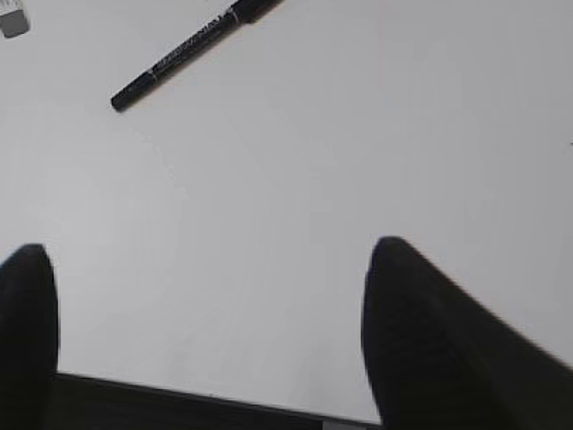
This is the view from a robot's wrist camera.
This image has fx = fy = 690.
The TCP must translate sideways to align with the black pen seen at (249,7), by 2.6 cm to the right.
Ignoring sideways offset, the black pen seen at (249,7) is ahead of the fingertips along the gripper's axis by 30.1 cm.
